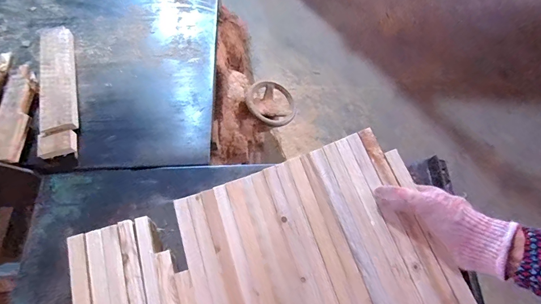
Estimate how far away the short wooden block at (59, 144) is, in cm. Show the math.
Endpoints: (36, 146), (77, 143)
Physical span ≈ 6.1 cm
Span in the image = √((77 − 36)² + (146 − 143)²) = 41 px
Focal length ≈ 320 px
Depth = focal length × physical span ÷ span in the image = 320 × 6.1 ÷ 41 = 47.6 cm
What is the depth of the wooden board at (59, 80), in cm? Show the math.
Endpoints: (59, 26), (59, 132)
Physical span ≈ 17.2 cm
Span in the image = 132 − 26 = 106 px
Depth = focal length × physical span ÷ span in the image = 320 × 17.2 ÷ 106 = 51.9 cm
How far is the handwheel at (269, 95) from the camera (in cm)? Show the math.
Endpoints: (246, 104), (294, 104)
Physical span ≈ 9.3 cm
Span in the image = 294 − 246 = 48 px
Depth = focal length × physical span ÷ span in the image = 320 × 9.3 ÷ 48 = 62.0 cm
